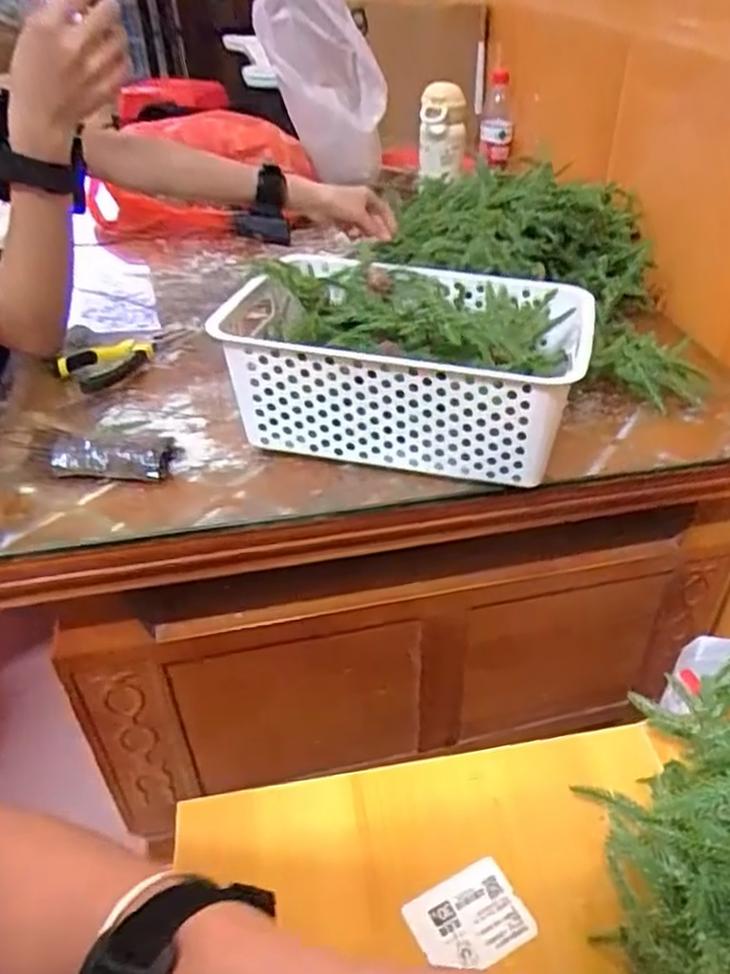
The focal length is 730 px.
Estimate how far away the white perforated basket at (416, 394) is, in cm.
66.4
